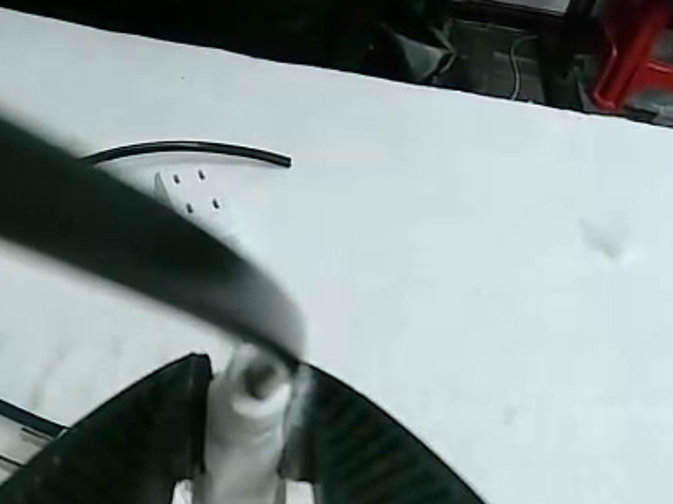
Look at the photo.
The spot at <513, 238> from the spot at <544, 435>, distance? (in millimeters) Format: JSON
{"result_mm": 116}

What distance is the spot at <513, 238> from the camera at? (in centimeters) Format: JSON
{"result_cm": 39.5}

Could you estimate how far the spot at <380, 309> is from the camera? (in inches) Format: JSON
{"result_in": 13.6}

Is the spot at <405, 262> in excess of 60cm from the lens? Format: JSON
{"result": false}

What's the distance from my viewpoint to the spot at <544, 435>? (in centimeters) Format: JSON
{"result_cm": 30.8}

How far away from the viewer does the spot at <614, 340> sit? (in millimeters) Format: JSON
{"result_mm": 352}

